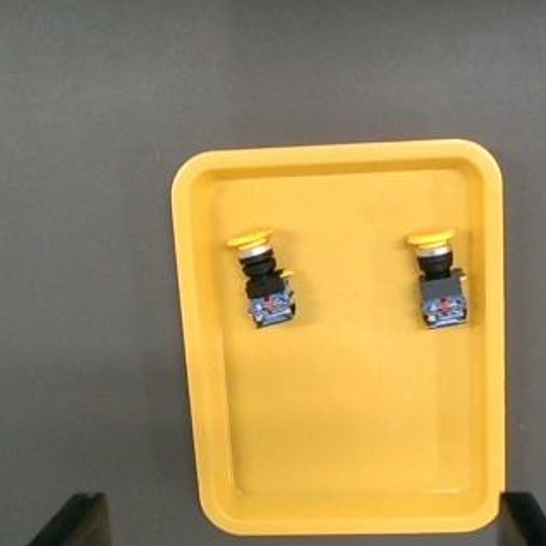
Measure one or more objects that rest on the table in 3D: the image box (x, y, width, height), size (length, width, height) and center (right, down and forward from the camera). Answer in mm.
- yellow plastic tray: [172, 141, 333, 393], [332, 264, 29], [59, 62, 565] mm

